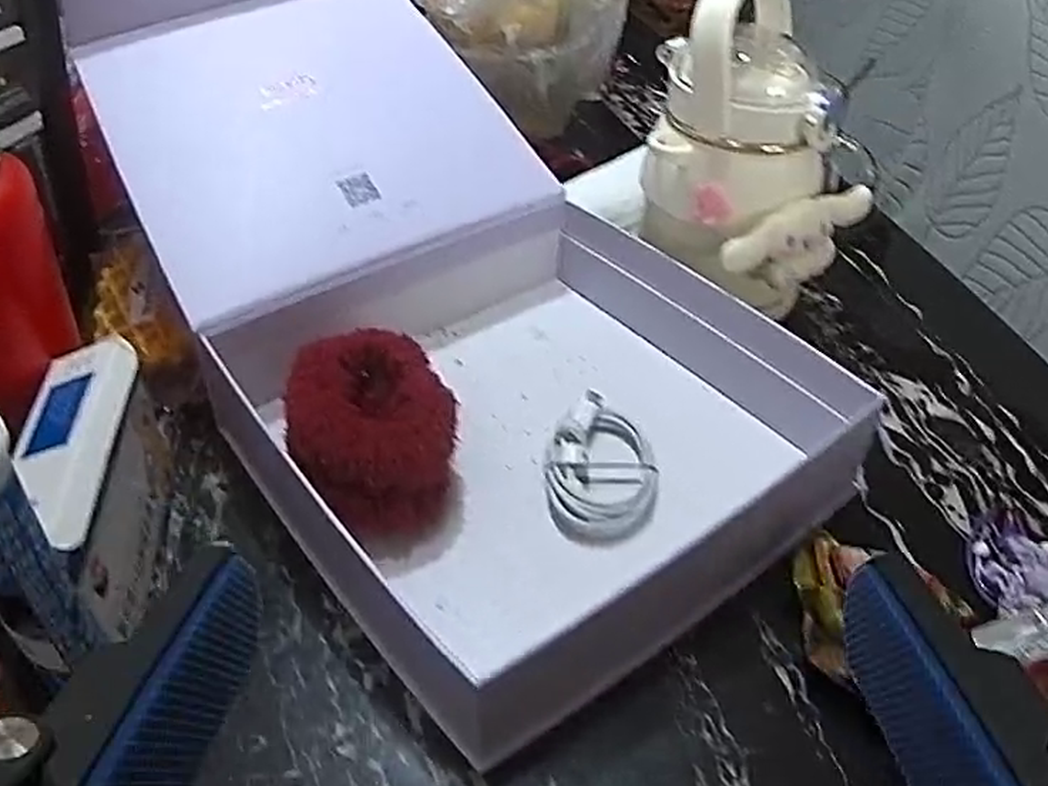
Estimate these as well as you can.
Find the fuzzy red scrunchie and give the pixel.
<370, 426>
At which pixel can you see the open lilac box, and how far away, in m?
<776, 497>, 0.325 metres
